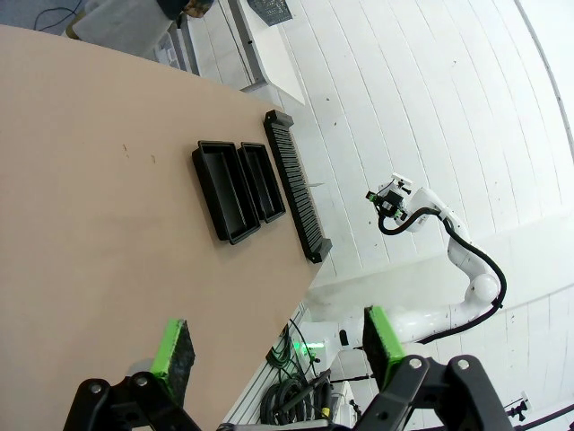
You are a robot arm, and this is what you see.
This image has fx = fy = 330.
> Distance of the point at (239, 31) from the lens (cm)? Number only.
117.0
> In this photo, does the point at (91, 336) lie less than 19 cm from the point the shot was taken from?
nope
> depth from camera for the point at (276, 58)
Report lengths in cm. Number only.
137.5
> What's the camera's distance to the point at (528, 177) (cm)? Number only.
170.7
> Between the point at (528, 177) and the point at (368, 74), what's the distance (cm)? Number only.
128.2
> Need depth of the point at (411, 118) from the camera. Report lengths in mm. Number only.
1924
